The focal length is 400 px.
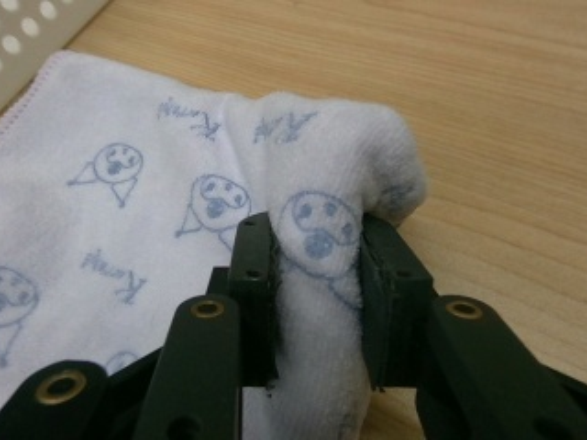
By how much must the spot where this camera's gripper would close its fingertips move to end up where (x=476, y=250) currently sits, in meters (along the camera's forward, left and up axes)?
(0.016, -0.054, -0.003)

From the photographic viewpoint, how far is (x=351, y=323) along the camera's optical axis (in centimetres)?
8.1

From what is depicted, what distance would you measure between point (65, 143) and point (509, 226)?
0.159m

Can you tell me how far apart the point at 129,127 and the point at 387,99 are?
0.102 meters

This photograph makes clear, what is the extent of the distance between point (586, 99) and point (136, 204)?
0.160 metres

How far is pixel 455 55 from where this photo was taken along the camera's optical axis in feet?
0.559

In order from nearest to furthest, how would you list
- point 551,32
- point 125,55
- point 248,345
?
point 248,345 → point 551,32 → point 125,55

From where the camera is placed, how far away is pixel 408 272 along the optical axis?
73mm

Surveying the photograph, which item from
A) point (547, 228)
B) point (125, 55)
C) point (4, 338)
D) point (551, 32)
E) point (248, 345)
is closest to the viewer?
point (248, 345)

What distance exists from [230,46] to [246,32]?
0.012 meters

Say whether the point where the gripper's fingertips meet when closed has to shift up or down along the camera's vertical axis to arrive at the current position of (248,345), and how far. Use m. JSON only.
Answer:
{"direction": "down", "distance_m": 0.017}

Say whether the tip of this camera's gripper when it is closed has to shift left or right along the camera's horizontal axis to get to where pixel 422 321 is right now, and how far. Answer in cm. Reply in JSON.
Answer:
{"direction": "right", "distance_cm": 1.9}

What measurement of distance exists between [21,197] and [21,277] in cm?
3.4

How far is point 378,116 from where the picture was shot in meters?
0.089

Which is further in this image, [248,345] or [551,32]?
[551,32]

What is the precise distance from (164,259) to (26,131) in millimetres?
97

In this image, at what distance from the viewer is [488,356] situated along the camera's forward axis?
0.190 feet

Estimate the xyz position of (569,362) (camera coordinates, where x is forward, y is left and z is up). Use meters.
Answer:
(0.109, -0.074, -0.038)

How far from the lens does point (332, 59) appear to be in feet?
0.603

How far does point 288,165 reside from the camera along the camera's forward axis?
9.0 centimetres

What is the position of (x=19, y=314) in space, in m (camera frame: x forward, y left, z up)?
(0.099, 0.071, -0.024)

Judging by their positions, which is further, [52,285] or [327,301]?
[52,285]

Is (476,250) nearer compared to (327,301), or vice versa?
(327,301)

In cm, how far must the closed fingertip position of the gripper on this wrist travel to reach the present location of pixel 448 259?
4.9

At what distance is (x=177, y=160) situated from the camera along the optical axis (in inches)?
4.83

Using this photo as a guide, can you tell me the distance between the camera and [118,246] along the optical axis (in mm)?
110

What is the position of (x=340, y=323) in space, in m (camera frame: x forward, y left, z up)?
(0.080, -0.009, -0.021)
